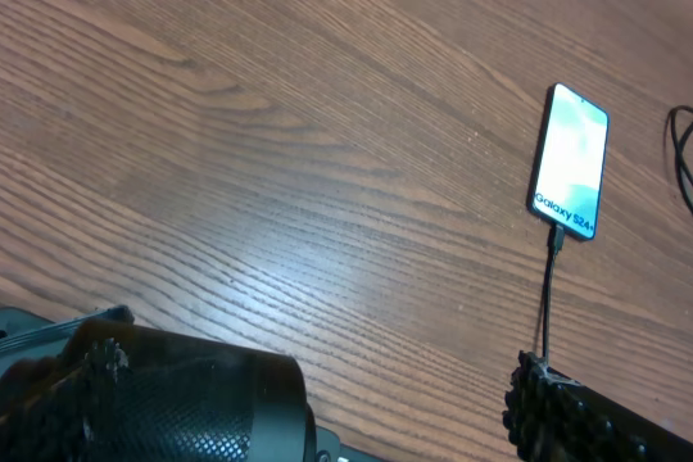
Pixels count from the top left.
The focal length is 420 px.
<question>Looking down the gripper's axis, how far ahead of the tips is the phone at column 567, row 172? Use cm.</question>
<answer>That'd be 31.5 centimeters.</answer>
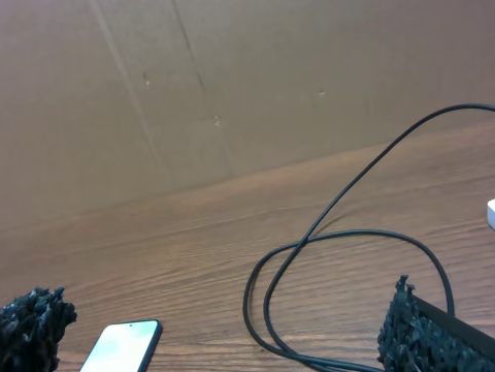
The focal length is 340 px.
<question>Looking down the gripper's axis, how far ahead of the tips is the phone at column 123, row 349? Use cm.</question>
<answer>That'd be 16.9 centimeters.</answer>
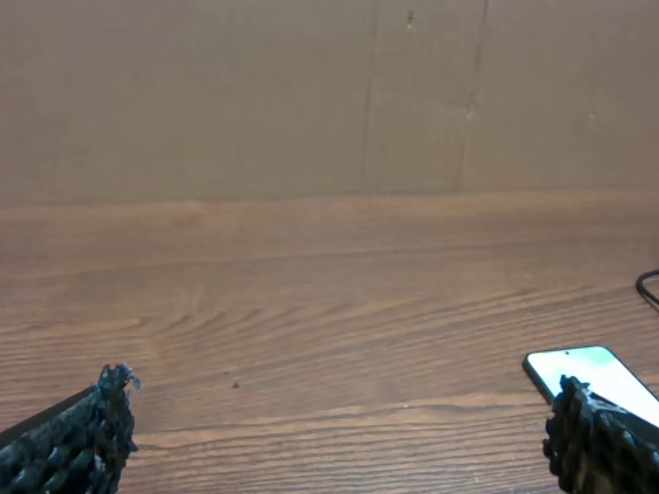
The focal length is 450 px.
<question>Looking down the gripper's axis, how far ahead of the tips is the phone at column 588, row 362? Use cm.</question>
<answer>That'd be 20.0 centimeters.</answer>
